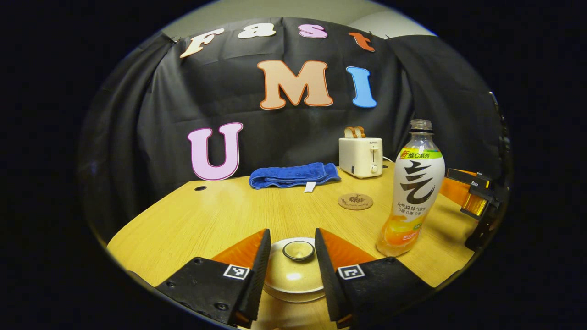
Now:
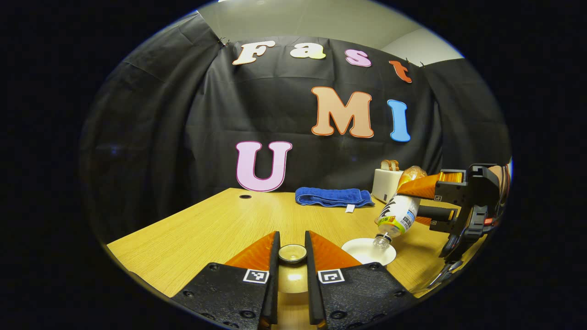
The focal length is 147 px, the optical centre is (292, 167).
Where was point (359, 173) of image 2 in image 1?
[322, 144]
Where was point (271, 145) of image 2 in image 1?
[221, 129]
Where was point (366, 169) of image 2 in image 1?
[329, 139]
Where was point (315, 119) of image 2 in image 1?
[263, 93]
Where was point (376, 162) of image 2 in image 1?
[339, 131]
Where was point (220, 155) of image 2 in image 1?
[174, 150]
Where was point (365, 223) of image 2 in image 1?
[326, 204]
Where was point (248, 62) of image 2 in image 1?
[195, 52]
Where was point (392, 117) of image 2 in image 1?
[353, 83]
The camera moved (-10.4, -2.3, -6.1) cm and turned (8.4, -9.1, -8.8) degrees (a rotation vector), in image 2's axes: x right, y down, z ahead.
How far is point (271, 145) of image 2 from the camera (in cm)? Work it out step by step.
Same point in image 1: (221, 129)
Lens distortion: too large to triangulate
Depth by eye ≈ 81.1 cm
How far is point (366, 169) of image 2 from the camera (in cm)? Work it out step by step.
Same point in image 1: (329, 139)
Lens distortion: too large to triangulate
Depth by eye ≈ 78.6 cm
